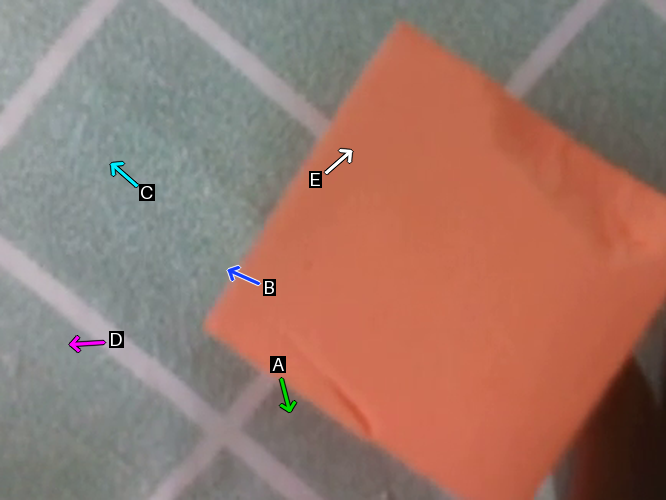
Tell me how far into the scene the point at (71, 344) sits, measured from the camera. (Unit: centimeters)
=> In camera coordinates, the point at (71, 344) has a depth of 12.4 centimeters.
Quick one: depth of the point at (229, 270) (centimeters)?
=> The point at (229, 270) appears at a camera distance of 12.1 centimeters.
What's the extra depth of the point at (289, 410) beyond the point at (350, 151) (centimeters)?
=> Measured from the camera, the point at (289, 410) sits behind the point at (350, 151) by 2.8 centimeters.
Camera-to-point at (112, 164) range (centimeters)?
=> The z-distance from the camera to the point at (112, 164) is 12.1 centimeters.
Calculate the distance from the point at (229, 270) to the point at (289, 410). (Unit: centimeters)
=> The segment joining the point at (229, 270) and the point at (289, 410) has a length of 2.0 centimeters.
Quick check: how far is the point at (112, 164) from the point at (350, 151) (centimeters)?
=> The distance separating the point at (112, 164) and the point at (350, 151) is roughly 4.0 centimeters.
